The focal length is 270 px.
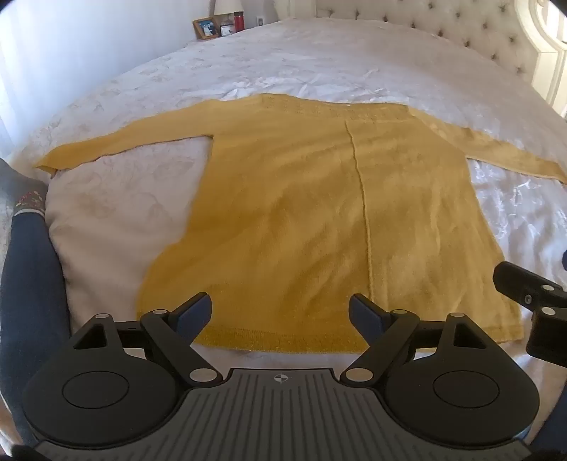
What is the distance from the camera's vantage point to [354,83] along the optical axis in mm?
529

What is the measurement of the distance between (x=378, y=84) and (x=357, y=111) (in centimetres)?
20.2

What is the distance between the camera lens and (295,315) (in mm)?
210

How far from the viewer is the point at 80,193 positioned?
307 mm

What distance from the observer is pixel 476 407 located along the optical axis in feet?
0.127

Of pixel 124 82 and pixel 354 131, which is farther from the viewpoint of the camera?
pixel 124 82

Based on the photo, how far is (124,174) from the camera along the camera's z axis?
32.6 cm

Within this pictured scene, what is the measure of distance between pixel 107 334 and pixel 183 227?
0.678 ft

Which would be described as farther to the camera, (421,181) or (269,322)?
(421,181)

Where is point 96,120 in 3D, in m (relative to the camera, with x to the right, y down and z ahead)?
(-0.434, -0.272, 0.462)

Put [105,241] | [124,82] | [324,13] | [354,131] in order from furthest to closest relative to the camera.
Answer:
[324,13], [124,82], [354,131], [105,241]

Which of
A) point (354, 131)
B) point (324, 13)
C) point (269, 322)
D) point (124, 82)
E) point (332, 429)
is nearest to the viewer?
point (332, 429)

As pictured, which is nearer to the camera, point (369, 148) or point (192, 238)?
point (192, 238)

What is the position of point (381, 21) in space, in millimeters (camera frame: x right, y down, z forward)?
(497, -1062, 910)

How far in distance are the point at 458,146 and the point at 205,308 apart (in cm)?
48.5

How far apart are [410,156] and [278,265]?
258 mm

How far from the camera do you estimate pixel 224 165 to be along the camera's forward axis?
1.071ft

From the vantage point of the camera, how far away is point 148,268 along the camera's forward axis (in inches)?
9.09

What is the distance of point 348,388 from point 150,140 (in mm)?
446

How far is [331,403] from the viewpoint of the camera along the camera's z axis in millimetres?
51

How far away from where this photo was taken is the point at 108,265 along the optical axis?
0.773 ft

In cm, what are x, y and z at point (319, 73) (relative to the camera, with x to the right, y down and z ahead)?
(9.7, -40.6, 56.4)

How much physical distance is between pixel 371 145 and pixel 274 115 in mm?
172
